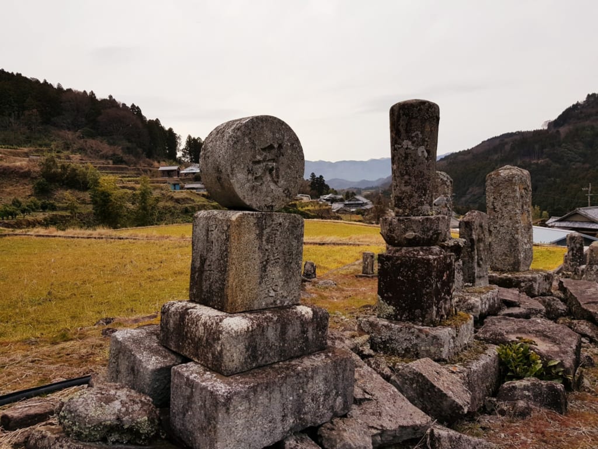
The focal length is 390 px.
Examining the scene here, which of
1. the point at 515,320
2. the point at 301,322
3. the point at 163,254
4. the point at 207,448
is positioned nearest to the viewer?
the point at 207,448

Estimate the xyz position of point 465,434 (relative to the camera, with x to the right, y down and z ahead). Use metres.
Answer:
(1.67, 2.10, 3.95)

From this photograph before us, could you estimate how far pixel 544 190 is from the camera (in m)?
78.6

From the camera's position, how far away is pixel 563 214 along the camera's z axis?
64.8m

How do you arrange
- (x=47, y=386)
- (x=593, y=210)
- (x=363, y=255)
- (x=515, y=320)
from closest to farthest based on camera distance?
(x=47, y=386) < (x=515, y=320) < (x=363, y=255) < (x=593, y=210)

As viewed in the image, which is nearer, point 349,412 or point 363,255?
point 349,412

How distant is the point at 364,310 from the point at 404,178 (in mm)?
4593

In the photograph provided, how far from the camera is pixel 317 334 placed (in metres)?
3.69

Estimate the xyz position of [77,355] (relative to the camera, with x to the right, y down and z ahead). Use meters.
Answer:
(-3.78, 2.24, 6.72)

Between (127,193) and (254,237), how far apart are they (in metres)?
73.9

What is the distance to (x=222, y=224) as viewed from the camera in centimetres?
339

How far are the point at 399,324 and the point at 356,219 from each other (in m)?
71.7

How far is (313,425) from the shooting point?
10.8ft

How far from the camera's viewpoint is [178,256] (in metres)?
21.4

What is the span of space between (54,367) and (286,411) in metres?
4.81

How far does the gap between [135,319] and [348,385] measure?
7.17 metres

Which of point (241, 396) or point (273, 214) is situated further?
point (273, 214)

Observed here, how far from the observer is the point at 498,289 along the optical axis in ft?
26.8

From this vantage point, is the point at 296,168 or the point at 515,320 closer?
the point at 296,168

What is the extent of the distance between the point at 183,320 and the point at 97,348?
466 cm

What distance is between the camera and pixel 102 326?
28.8ft

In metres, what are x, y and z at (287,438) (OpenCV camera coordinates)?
(-0.09, 1.67, 3.06)

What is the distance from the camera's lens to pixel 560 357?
17.0ft
